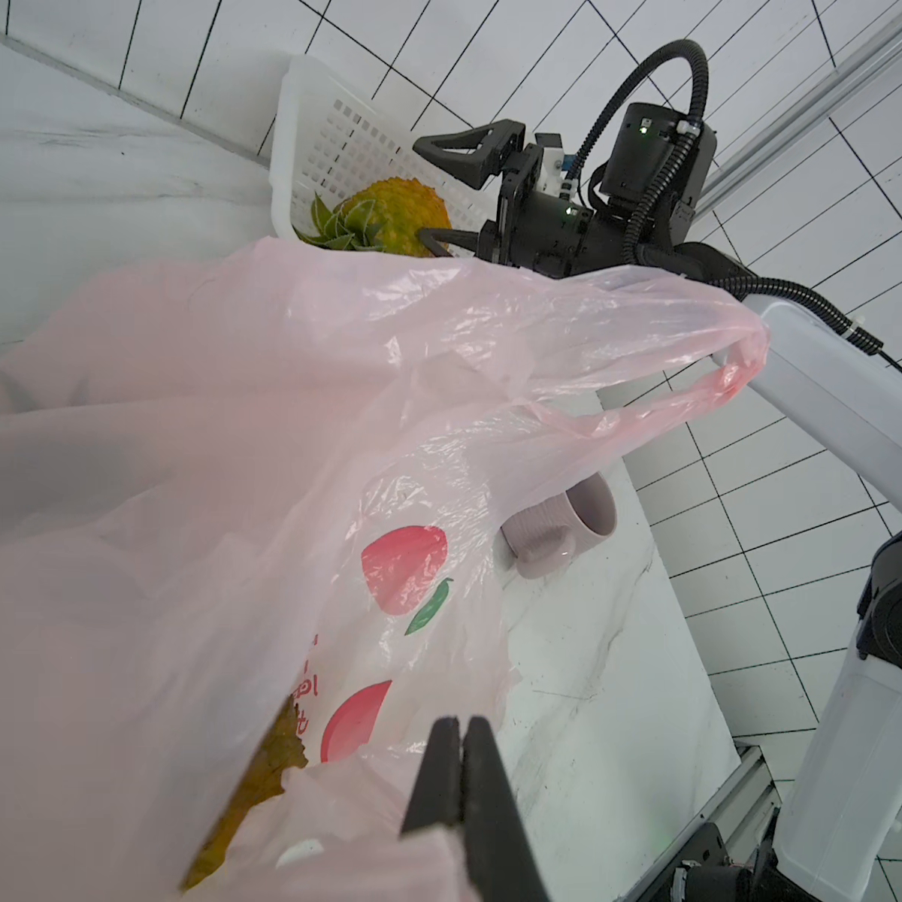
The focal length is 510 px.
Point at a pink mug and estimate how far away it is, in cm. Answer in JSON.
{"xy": [561, 528], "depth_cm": 48.7}
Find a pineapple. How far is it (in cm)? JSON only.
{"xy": [380, 217], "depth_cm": 46.8}
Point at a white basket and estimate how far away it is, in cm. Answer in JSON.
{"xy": [340, 145], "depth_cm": 53.5}
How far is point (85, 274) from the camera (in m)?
0.353
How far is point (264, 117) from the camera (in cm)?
52.0
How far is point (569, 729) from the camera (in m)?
0.488
